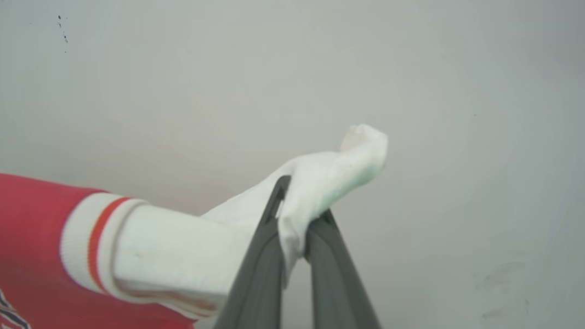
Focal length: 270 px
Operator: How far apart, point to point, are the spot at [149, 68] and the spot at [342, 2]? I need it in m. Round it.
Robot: 0.26 m
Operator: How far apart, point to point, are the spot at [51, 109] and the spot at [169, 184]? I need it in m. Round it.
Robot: 0.21 m
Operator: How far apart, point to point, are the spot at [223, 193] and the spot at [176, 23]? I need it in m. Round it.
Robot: 0.25 m
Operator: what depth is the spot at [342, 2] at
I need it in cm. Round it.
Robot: 30 cm
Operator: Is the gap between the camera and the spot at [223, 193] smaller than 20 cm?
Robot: nope
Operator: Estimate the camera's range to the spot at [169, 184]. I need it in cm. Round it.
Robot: 43 cm
